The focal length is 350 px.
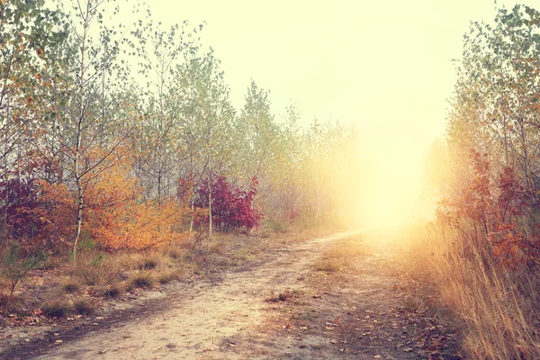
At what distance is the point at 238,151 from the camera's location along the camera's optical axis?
2386 centimetres

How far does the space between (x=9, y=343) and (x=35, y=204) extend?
6.83m

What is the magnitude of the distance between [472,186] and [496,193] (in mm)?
6337

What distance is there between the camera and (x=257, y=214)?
20812 millimetres

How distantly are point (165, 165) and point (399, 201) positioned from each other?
197 ft

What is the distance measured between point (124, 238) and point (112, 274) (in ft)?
7.34

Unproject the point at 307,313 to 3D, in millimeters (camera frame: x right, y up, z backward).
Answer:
(716, -2562, -6781)

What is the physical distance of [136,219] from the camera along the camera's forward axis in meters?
11.4

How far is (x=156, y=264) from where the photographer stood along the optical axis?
1052 cm

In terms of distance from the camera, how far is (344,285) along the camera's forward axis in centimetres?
935

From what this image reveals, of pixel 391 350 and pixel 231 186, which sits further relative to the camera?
pixel 231 186

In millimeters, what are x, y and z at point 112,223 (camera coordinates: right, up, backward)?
(-4728, -1314, -10648)

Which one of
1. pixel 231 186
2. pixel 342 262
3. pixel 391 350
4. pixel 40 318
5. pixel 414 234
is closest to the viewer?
pixel 391 350

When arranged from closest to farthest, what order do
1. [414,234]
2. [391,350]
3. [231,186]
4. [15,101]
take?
[391,350] < [15,101] < [414,234] < [231,186]

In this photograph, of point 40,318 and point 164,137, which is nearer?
point 40,318

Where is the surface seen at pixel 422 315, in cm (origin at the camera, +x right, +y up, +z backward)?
(276, -245, -641)

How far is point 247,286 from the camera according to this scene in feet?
30.4

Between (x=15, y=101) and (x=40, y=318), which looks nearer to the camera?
(x=40, y=318)

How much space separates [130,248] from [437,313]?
29.9 ft

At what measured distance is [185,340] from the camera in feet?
17.5

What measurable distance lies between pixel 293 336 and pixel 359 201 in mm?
49281

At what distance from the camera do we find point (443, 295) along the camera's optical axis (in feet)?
21.2

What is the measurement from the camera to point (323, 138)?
36.4 metres
